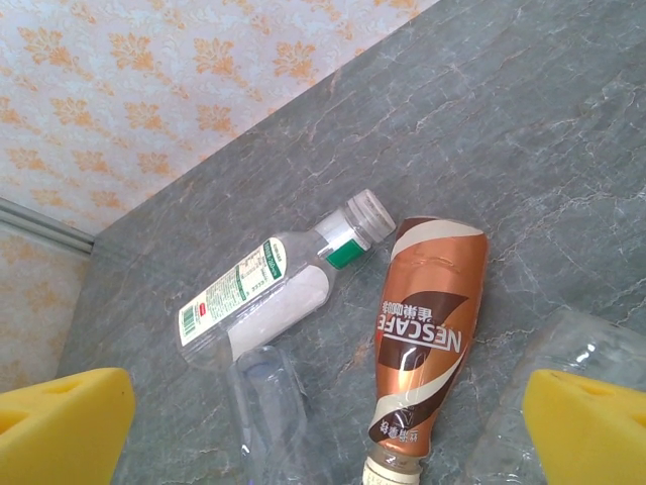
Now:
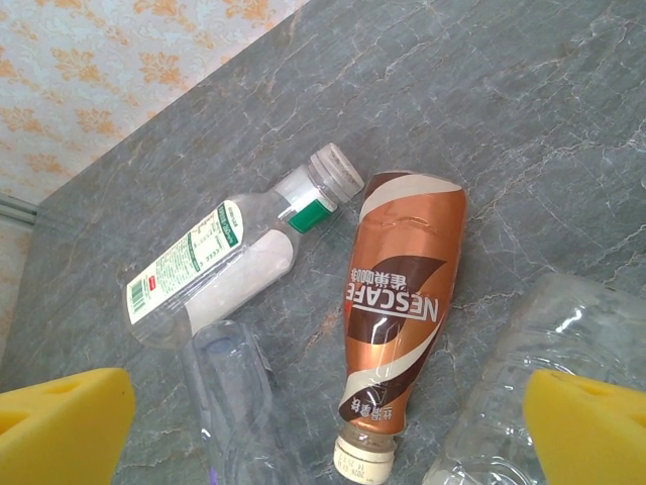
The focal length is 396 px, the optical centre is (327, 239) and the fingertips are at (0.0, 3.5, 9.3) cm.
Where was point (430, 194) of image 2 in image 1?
[454, 237]
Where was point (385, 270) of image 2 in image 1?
[413, 303]
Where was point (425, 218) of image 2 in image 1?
[450, 259]
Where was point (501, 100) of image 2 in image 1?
[521, 154]
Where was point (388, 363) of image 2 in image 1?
[415, 388]
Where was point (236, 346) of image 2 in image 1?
[274, 371]
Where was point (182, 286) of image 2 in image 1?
[229, 313]
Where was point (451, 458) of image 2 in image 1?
[471, 476]
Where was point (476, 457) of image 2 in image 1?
[494, 474]
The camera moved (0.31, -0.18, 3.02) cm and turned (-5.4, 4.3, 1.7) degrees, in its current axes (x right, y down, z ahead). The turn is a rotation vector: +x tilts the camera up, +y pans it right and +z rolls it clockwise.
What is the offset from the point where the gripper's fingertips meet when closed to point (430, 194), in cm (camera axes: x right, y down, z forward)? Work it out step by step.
In image 1: (454, 237)
Lens distortion: small
Corrected for the turn = (454, 237) rotated by (5.4, -4.3, -1.7) degrees = (422, 197)
Shift in x = 422 - 430 = -8 px, too small to triangulate
Estimated depth ≈ 20.0 cm
Right of the camera = (x - centre x) · depth / focal length = (430 - 327) · 20.0 / 396 = 5.2 cm
Down from the camera = (y - centre y) · depth / focal length = (194 - 239) · 20.0 / 396 = -2.3 cm
Offset = (right, down, depth) - fingertips = (5.2, -2.3, 20.0) - (0.0, 3.5, 9.3) = (5.2, -5.8, 10.7) cm
Between the fingers? no
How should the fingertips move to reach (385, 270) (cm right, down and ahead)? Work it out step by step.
In image 1: (413, 303)
Lens distortion: small
Corrected for the turn = (413, 303) rotated by (5.4, -4.3, -1.7) degrees = (383, 262)
Shift in y = 262 - 270 = -8 px, too small to triangulate
Estimated depth ≈ 19.9 cm
Right of the camera = (x - centre x) · depth / focal length = (385 - 327) · 19.9 / 396 = 2.9 cm
Down from the camera = (y - centre y) · depth / focal length = (270 - 239) · 19.9 / 396 = 1.6 cm
Offset = (right, down, depth) - fingertips = (2.9, 1.6, 19.9) - (0.0, 3.5, 9.3) = (2.9, -1.9, 10.6) cm
Between the fingers? no
